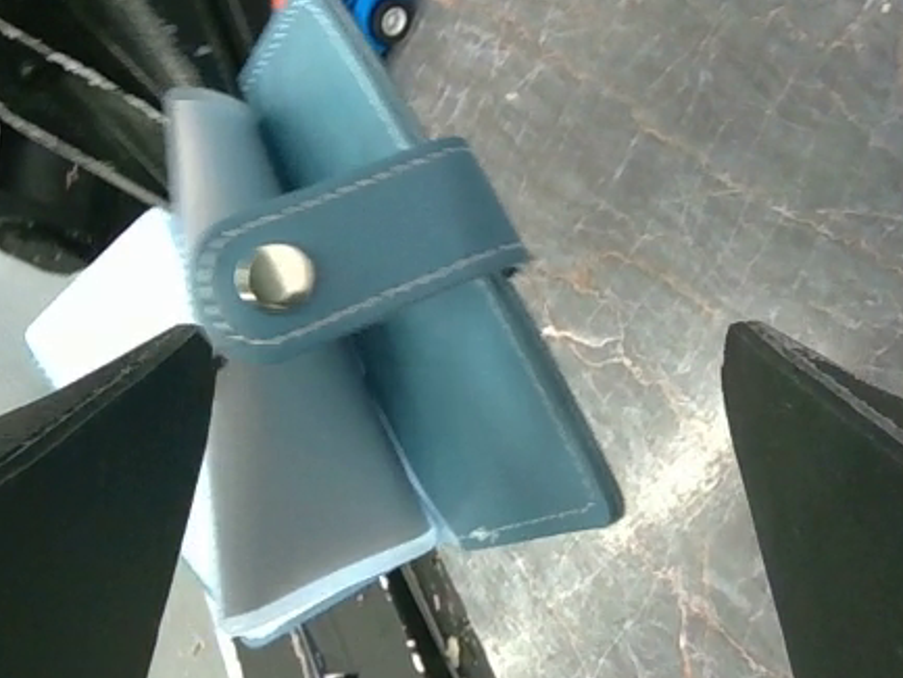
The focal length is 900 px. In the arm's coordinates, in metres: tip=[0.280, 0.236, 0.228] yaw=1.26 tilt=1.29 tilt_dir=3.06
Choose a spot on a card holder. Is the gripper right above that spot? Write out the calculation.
Card holder: pixel (430, 361)
Spot straight below the gripper: (468, 340)
Offset right in the image ≈ -0.006 m
Offset up in the image ≈ -0.004 m
Image right, in the arm's axes = (cos(yaw), sin(yaw)) = (cos(1.26), sin(1.26)) = (0.306, 0.952)
Image up, in the arm's axes = (-sin(yaw), cos(yaw)) = (-0.952, 0.306)
Move = offset right × image right + offset up × image up = -0.006 × (0.306, 0.952) + (-0.004) × (-0.952, 0.306) = (0.002, -0.007) m
Target = tip + move = (0.280, 0.236) + (0.002, -0.007) = (0.282, 0.229) m
Length of the move = √(0.002² + (-0.007)²) = 0.007 m
Lined up (within 0.02 m)? 0.007 < 0.02, so yes
